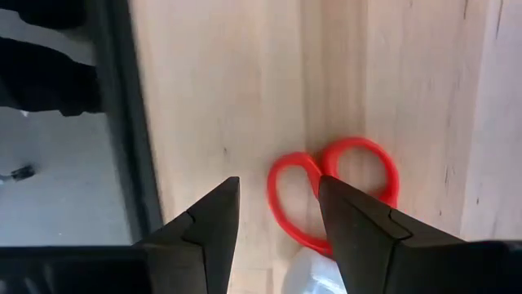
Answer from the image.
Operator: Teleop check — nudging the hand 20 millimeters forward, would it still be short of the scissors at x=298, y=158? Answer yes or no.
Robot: No
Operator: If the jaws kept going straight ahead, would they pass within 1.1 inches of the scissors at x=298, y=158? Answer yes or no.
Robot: Yes
